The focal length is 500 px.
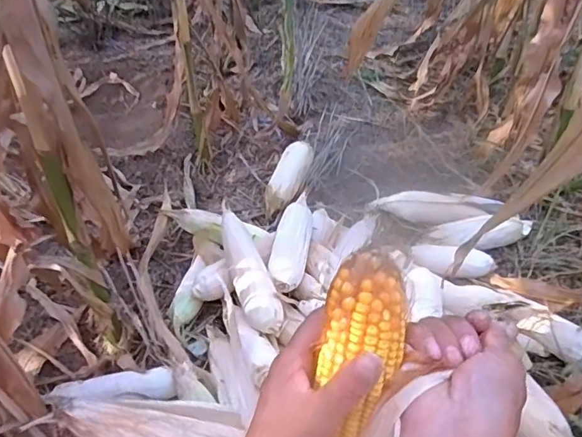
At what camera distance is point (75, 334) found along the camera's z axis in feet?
2.968

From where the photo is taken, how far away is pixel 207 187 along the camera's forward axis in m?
1.222

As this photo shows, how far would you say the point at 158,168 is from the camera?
4.146ft

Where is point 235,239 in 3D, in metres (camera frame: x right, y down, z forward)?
(-0.098, 0.038, 0.894)

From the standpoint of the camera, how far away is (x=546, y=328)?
2.739 feet

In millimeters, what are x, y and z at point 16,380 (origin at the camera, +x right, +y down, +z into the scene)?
(-238, 140, 437)

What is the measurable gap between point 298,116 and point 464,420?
3.911ft

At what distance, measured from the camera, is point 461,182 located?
1200 millimetres

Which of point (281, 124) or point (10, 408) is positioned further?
point (281, 124)

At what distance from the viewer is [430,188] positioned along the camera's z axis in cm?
121.2

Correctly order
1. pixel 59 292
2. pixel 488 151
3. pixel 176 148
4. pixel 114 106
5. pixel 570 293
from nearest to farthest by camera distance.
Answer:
pixel 570 293
pixel 59 292
pixel 488 151
pixel 176 148
pixel 114 106

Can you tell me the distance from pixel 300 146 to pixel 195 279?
1.537ft

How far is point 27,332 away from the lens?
905mm

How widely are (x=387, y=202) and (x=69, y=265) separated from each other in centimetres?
66.5

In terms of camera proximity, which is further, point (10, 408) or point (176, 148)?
point (176, 148)

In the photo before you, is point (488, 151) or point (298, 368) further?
point (488, 151)

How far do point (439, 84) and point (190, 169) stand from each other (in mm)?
728

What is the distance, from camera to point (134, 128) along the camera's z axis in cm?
142.6

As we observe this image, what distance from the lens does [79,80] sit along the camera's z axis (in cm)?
154.7

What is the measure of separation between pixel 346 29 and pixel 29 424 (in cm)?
171.7

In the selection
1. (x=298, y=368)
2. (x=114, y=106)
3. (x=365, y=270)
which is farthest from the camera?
(x=114, y=106)

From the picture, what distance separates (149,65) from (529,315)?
1.339 m

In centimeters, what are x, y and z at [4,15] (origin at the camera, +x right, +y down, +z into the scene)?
(-29.3, -20.7, 51.6)
